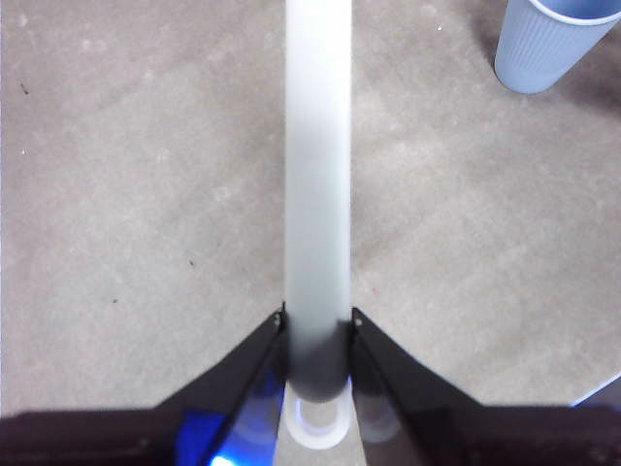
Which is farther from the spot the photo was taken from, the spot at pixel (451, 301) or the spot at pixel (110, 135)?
The spot at pixel (110, 135).

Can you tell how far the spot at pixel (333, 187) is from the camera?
113 millimeters.

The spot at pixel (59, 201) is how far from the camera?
414 millimeters.

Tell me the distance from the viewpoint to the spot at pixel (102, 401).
360 millimeters.

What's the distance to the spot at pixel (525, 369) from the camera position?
332 millimeters.

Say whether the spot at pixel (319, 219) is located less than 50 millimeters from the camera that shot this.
No.

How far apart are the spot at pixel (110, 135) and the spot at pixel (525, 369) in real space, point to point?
418 millimeters.

